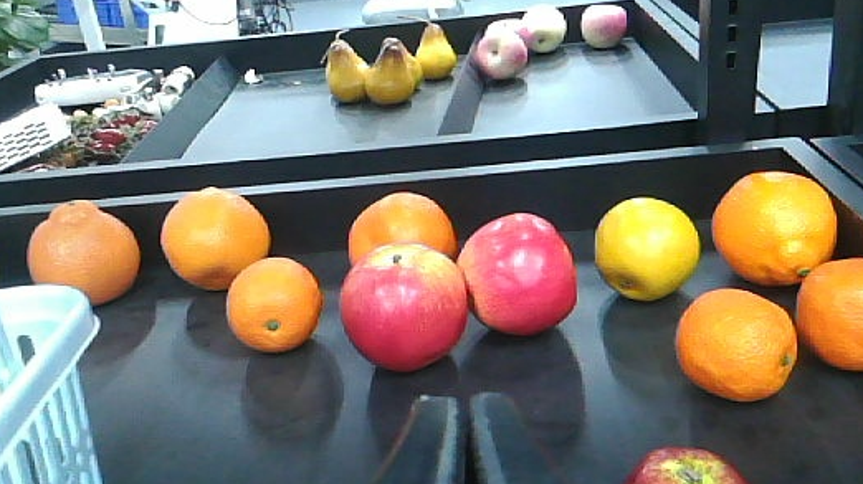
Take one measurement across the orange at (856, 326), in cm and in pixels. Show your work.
Physical span ≈ 7.4 cm
Edge pixels: (856, 258), (856, 370)
Span in the image = 370 − 258 = 112 px
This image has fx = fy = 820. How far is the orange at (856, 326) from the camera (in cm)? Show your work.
Distance from the camera = focal length × physical span / span in the image = 820 × 7.4 / 112 = 54.2 cm
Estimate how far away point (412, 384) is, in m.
0.598
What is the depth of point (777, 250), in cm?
62.7
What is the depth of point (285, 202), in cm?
79.6
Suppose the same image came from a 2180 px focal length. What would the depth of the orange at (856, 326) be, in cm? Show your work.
Distance from the camera = focal length × physical span / span in the image = 2180 × 7.4 / 112 = 144.0 cm
